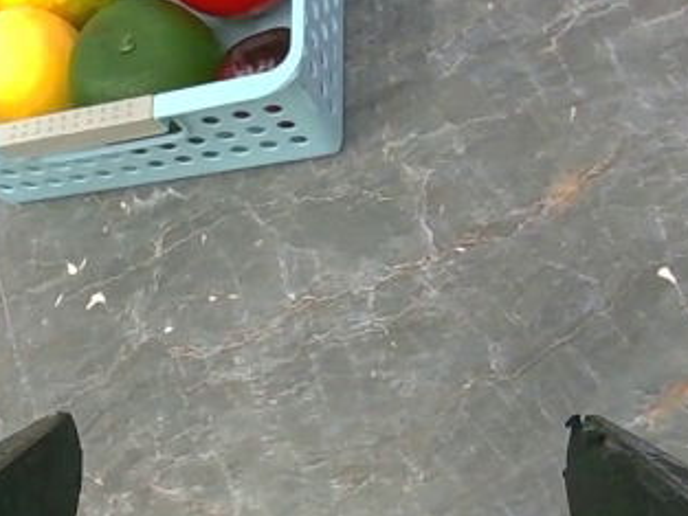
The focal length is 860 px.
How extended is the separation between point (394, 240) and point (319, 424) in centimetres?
9.0

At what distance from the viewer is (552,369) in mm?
349

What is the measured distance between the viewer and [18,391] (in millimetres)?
424

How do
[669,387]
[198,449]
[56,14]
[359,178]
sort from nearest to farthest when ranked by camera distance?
[669,387], [198,449], [359,178], [56,14]

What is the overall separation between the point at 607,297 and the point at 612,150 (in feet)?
0.22

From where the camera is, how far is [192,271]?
41.8 centimetres

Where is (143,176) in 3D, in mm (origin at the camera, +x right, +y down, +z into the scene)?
(-100, -40, 431)

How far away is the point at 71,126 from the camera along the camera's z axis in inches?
14.27

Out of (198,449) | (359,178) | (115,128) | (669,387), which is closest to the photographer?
(669,387)

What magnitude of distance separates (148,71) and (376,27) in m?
0.12

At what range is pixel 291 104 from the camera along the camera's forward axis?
14.36 inches

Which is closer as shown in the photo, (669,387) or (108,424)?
(669,387)

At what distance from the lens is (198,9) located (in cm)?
42.6

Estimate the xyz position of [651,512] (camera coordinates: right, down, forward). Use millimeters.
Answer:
(40, 33, 108)

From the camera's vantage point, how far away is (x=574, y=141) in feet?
1.26

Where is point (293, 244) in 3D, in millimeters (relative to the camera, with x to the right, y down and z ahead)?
(-24, -6, 407)

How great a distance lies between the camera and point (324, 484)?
360 mm

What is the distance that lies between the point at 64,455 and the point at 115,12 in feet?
1.04

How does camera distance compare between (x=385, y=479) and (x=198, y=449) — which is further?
(x=198, y=449)

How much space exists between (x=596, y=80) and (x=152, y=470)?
0.27 m

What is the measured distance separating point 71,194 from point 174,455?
15.5 centimetres

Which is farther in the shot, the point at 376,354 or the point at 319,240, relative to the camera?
the point at 319,240

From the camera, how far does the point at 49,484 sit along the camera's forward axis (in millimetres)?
129
